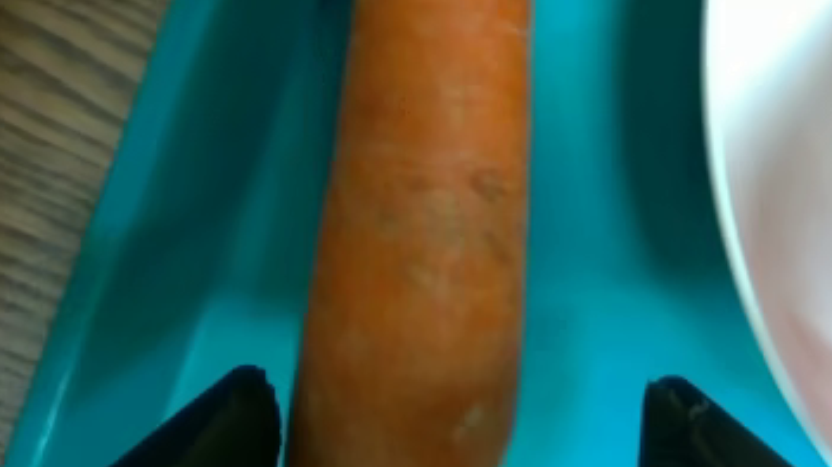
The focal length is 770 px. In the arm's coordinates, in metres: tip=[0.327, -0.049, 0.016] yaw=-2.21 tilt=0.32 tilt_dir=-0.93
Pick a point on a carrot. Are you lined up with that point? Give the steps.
Carrot: at (404, 397)
Where the gripper would land: (454, 407)
Offset right in the image ≈ -0.007 m
Offset up in the image ≈ 0.009 m
Image right, in the arm's axes = (cos(yaw), sin(yaw)) = (cos(-2.21), sin(-2.21)) = (-0.597, -0.803)
Image up, in the arm's axes = (-sin(yaw), cos(yaw)) = (0.803, -0.597)
Move = offset right · image right + offset up · image up = -0.007 · (-0.597, -0.803) + 0.009 · (0.803, -0.597) = (0.011, 0.000) m
Goal = tip + move = (0.327, -0.049) + (0.011, 0.000) = (0.338, -0.049) m
Distance to move = √(0.011² + 0.000²) = 0.011 m
Lined up (within 0.02 m)? 0.011 < 0.02, so yes
